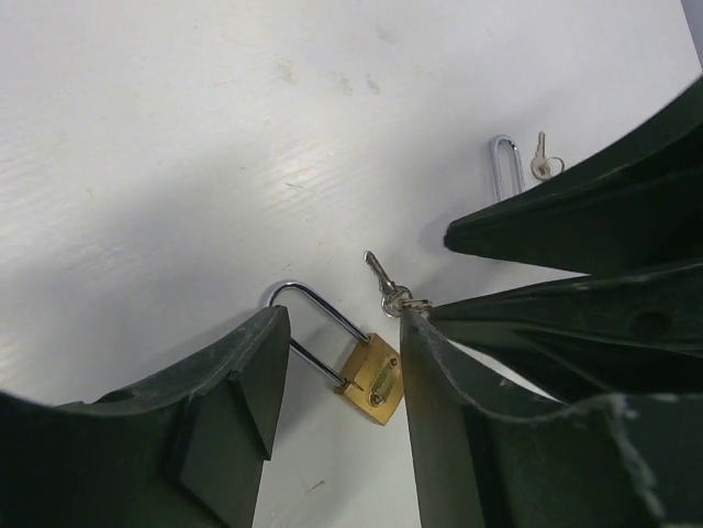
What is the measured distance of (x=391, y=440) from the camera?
19.2 centimetres

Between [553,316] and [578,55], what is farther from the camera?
[578,55]

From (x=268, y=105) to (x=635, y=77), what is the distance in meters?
0.360

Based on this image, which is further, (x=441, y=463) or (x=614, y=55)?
(x=614, y=55)

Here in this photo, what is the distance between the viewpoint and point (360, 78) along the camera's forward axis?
202mm

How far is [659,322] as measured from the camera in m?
0.108

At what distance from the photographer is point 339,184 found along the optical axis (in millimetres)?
190

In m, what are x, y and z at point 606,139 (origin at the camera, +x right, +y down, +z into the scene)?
(0.196, -0.101, 0.333)

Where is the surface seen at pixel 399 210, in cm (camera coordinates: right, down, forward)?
(2.1, -2.8, 20.8)

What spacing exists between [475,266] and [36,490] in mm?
217

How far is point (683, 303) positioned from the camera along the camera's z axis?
10.5 cm

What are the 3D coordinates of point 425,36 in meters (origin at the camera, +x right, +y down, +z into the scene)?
(0.037, -0.125, 0.230)

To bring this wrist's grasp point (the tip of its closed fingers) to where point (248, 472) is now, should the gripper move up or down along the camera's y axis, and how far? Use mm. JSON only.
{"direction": "down", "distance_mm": 30}

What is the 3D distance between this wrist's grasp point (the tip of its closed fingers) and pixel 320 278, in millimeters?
34

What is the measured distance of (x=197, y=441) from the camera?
2.64 inches

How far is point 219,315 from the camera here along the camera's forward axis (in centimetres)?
15.5

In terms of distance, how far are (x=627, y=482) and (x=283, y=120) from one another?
0.173 m

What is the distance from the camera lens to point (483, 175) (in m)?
0.246

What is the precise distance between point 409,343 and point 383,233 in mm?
90

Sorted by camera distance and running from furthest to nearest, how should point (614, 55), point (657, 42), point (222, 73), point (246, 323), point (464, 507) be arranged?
1. point (657, 42)
2. point (614, 55)
3. point (222, 73)
4. point (246, 323)
5. point (464, 507)

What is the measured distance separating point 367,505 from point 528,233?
0.131 m

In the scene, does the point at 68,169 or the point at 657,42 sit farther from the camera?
the point at 657,42

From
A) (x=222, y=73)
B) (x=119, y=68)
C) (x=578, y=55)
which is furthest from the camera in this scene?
(x=578, y=55)

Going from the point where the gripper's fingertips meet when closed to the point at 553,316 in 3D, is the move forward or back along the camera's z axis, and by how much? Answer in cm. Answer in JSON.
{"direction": "back", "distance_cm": 1.9}

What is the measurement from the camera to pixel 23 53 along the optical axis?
130 millimetres

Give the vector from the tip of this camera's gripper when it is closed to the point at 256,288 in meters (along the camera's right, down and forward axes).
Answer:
(-0.033, -0.008, 0.014)

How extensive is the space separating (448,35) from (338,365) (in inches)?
7.54
